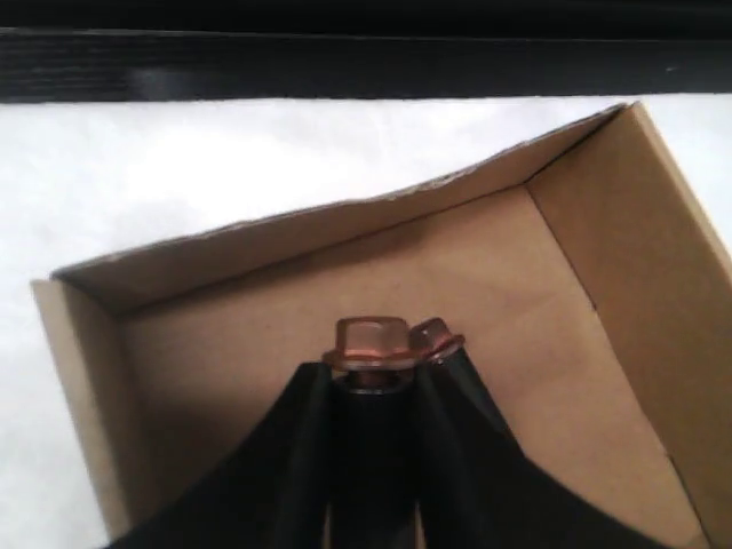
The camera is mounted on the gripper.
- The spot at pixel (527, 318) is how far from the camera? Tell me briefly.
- The spot at pixel (527, 318) lies at roughly 18.8 cm from the camera.
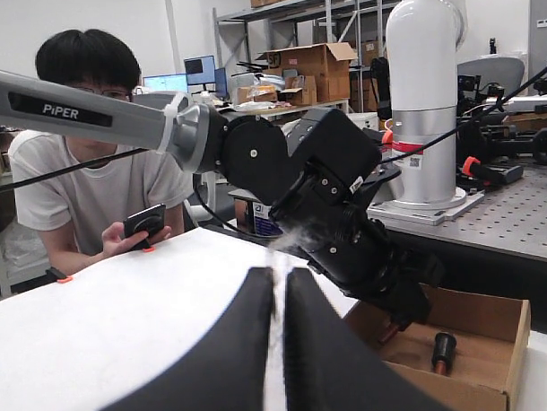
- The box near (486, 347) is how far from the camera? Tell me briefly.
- The box near (486, 347) lies at roughly 43.7 cm from the camera.
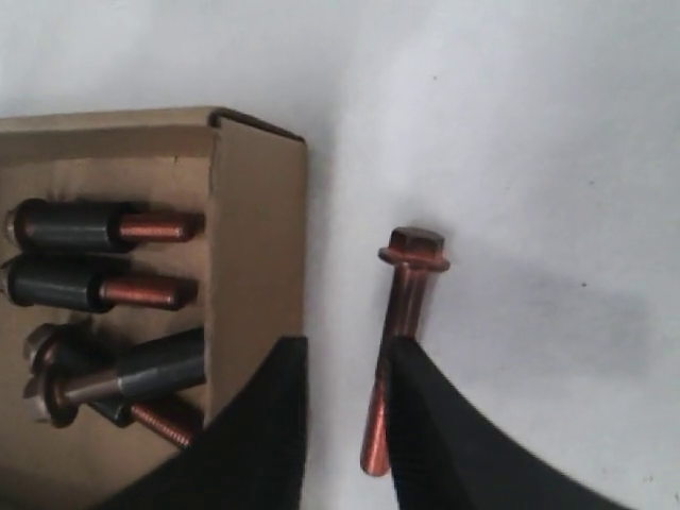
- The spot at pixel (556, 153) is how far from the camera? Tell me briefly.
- The spot at pixel (556, 153) lies at roughly 14.7 cm from the camera.
